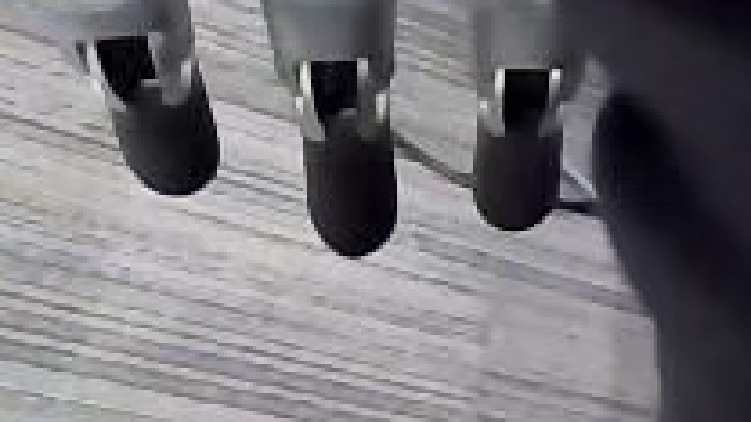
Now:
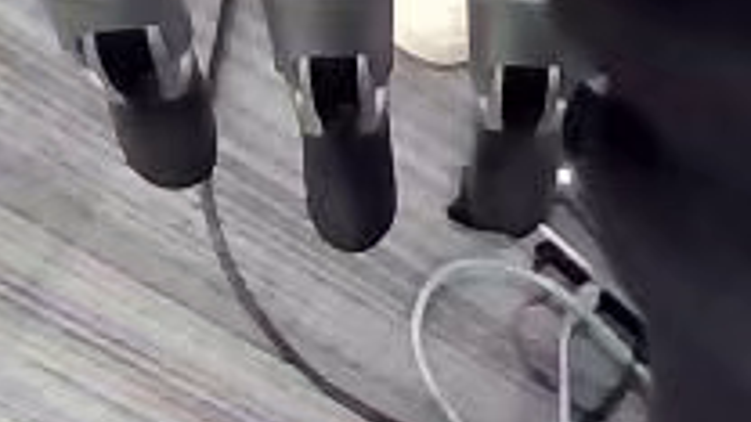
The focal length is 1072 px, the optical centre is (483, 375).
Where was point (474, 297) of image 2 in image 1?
hidden
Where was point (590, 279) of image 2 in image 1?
hidden
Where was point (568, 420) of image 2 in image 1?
hidden
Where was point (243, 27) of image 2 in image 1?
out of view
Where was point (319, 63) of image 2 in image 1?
on the gripper
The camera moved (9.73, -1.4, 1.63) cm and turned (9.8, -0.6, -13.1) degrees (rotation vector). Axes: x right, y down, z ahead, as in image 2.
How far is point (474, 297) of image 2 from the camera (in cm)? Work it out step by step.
In image 1: hidden, so can't triangulate
Depth by eye: about 68.8 cm
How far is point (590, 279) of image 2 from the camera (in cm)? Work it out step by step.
In image 1: hidden, so can't triangulate
Depth by eye: about 70.0 cm
